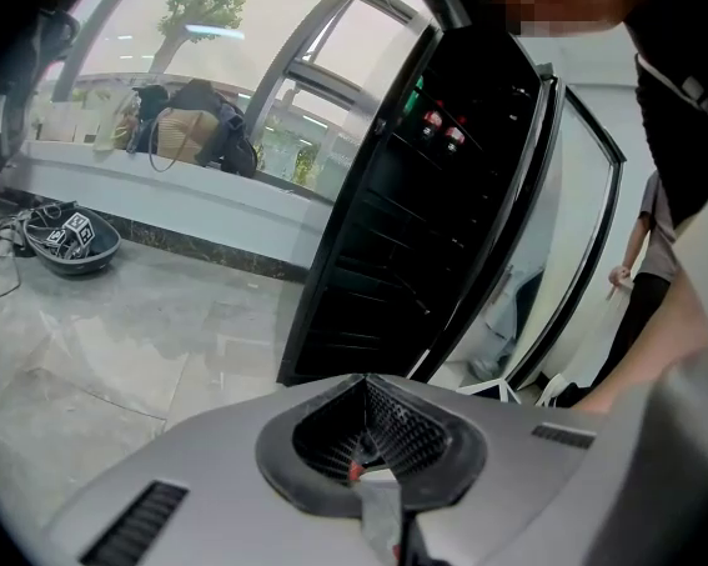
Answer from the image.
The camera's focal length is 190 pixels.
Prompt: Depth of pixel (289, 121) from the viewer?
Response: 82.2 cm

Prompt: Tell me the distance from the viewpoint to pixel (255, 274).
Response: 81.9 cm

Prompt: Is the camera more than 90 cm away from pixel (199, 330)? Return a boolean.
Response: false

